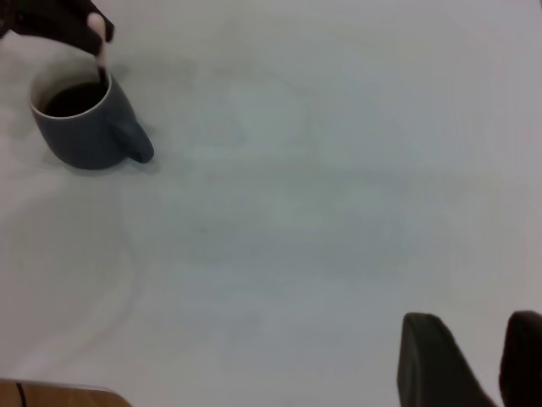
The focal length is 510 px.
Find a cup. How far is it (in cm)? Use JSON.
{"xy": [95, 139], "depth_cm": 52.5}
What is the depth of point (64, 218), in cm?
53.6
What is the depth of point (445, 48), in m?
0.66
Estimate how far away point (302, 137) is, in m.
0.59
